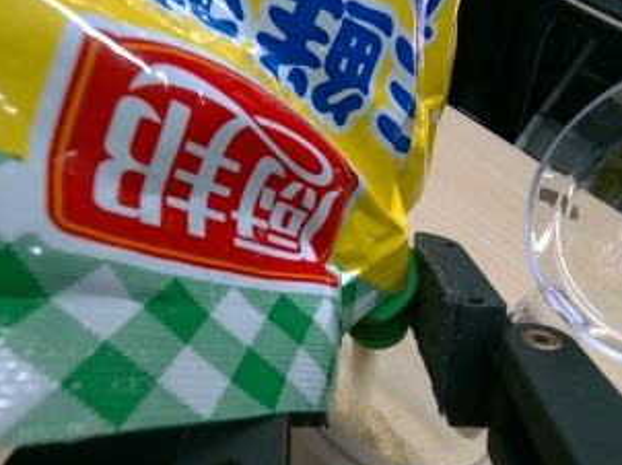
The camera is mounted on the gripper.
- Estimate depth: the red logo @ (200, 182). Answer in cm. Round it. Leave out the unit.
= 6
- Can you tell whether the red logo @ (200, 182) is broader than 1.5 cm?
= yes
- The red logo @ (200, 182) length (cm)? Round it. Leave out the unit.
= 4
